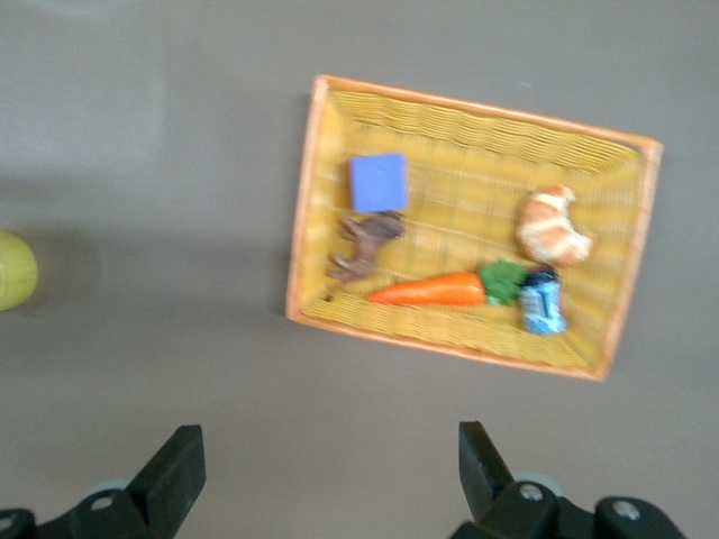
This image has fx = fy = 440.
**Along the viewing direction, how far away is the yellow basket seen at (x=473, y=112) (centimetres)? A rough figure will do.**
The yellow basket seen at (x=473, y=112) sits about 47 centimetres away.

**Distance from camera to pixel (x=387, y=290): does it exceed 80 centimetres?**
No

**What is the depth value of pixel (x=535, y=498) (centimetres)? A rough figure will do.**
I'd estimate 10 centimetres.

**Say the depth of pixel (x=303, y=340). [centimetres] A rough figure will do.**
It's roughly 57 centimetres from the lens.

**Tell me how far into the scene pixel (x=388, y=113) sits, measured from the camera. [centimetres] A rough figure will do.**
Somewhere near 50 centimetres.

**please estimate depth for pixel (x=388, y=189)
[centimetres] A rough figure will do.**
Roughly 49 centimetres from the viewpoint.

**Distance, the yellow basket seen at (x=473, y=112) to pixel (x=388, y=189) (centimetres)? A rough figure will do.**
Looks like 12 centimetres.

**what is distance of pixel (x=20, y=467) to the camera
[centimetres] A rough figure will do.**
Roughly 60 centimetres.

